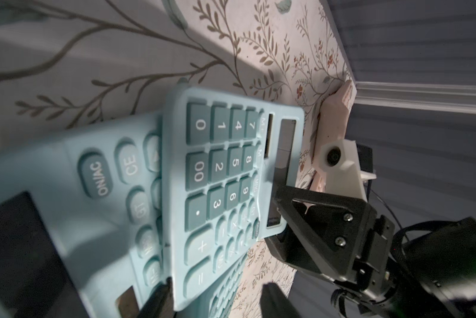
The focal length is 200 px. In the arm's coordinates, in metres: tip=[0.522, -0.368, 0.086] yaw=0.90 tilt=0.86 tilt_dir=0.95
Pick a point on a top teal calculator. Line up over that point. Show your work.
Top teal calculator: pixel (223, 186)
Where the gripper would land: (178, 263)
Offset right in the image ≈ 0.037 m
Offset up in the image ≈ 0.031 m
Image right, in the arm's axes = (cos(yaw), sin(yaw)) = (cos(0.90), sin(0.90)) = (0.622, 0.783)
Image up, in the arm's axes = (-sin(yaw), cos(yaw)) = (-0.783, 0.622)
Move = offset right * image right + offset up * image up = 0.037 * (0.622, 0.783) + 0.031 * (-0.783, 0.622) = (-0.001, 0.048) m
Goal = tip + move = (0.522, -0.368) + (-0.001, 0.048) = (0.521, -0.320) m
Length of the move = sqrt((-0.001)^2 + 0.048^2) = 0.048 m
Lined up already (within 0.02 m)? 0.048 >= 0.02, so no
